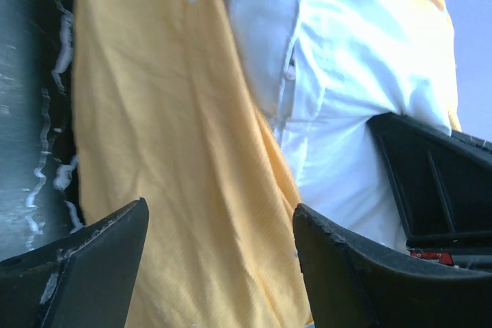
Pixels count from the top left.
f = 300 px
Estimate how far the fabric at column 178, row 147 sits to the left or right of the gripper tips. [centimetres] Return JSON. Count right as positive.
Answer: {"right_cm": -2.6}
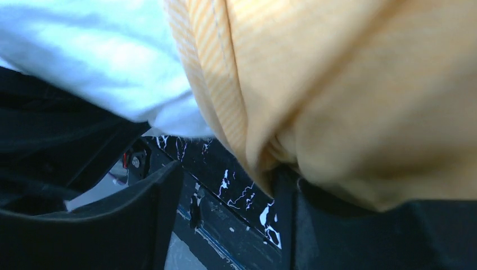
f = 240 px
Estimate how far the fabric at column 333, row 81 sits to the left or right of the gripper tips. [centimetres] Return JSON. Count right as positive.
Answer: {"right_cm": 3.9}
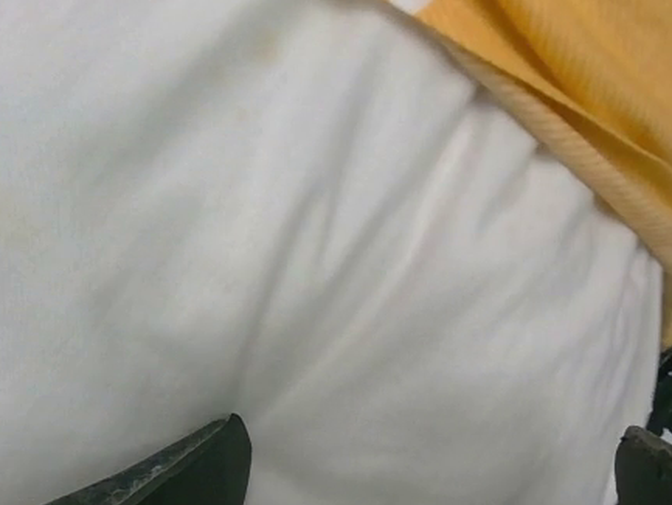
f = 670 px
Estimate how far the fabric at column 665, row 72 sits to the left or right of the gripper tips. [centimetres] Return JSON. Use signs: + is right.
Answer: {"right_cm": 6.4}
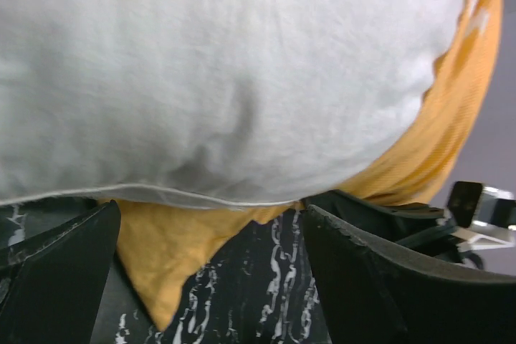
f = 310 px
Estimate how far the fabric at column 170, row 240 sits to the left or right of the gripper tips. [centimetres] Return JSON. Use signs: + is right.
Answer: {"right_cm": -3.2}
